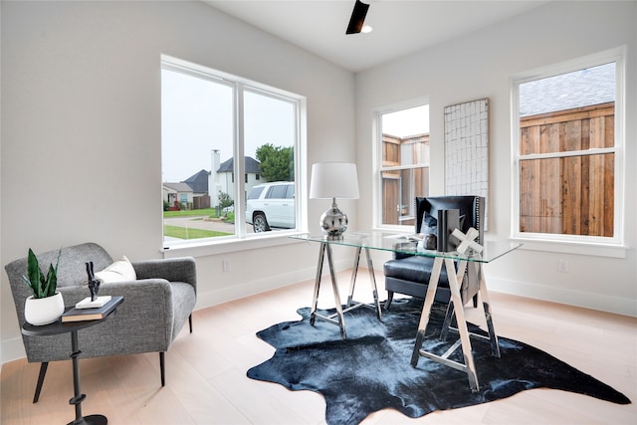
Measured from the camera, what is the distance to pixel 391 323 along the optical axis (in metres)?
2.63

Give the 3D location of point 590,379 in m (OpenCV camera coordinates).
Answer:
(1.56, 0.96, 1.82)

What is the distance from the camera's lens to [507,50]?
11.1 feet

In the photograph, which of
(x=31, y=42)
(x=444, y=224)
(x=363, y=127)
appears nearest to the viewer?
(x=444, y=224)

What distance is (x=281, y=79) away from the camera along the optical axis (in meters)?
3.74

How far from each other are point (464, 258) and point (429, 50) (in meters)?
3.28

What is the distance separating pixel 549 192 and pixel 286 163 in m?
2.89

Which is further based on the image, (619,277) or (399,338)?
(619,277)

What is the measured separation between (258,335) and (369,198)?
2.79 metres

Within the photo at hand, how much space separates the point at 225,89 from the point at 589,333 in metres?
3.92

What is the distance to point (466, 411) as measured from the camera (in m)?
1.59

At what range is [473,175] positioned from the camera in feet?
11.8

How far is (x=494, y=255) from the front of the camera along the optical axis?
70.6 inches

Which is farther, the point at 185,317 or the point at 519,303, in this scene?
the point at 519,303

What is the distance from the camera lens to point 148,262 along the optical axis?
2357 mm

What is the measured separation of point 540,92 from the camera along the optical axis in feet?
10.8

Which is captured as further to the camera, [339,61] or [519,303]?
[339,61]

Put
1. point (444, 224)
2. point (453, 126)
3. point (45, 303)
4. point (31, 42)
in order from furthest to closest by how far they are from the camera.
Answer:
point (453, 126) > point (31, 42) > point (444, 224) > point (45, 303)

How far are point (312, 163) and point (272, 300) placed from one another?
1.77 meters

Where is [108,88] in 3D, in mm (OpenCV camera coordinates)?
(-1633, -970, 2480)

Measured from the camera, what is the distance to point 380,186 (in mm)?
4656

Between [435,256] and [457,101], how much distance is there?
2.72 meters

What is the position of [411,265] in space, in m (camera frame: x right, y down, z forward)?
(0.80, 0.45, 2.73)
